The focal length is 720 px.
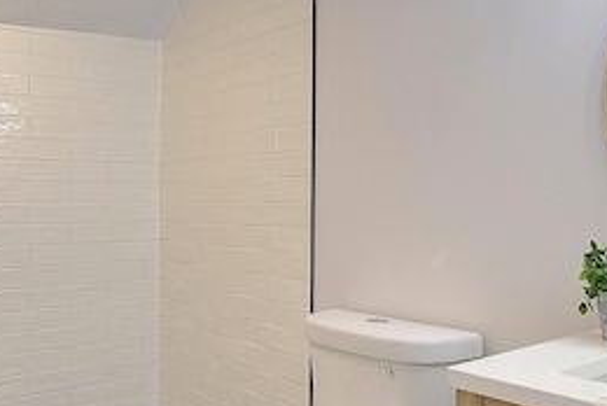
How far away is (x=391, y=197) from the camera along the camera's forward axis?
2.10 meters

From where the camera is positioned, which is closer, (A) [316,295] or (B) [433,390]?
(B) [433,390]

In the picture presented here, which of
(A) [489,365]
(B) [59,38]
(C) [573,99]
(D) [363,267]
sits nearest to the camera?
(A) [489,365]

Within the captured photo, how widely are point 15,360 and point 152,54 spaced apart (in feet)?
4.50

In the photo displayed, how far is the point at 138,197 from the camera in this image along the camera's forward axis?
2981 mm

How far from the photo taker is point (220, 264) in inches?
106

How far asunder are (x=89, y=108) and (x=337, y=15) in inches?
45.5

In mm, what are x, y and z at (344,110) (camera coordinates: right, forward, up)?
(114, 2226, 285)

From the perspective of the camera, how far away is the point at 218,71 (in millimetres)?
2696

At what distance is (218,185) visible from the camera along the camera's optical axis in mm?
2700

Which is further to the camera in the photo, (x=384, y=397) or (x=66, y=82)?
(x=66, y=82)

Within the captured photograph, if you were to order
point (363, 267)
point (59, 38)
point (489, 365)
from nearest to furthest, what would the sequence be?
1. point (489, 365)
2. point (363, 267)
3. point (59, 38)

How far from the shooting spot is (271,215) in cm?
247

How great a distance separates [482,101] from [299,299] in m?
0.88

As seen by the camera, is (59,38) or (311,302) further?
(59,38)

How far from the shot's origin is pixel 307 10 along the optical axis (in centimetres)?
233

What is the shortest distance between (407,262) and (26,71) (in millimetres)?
1632

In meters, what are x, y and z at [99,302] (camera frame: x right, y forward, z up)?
(-0.84, 2.87, -0.41)

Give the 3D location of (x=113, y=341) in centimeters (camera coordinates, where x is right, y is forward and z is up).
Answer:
(-80, 291, -57)

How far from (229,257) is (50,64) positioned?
1049 millimetres

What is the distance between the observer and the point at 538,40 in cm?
178

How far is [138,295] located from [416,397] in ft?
5.07

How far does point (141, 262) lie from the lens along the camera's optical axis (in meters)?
2.99
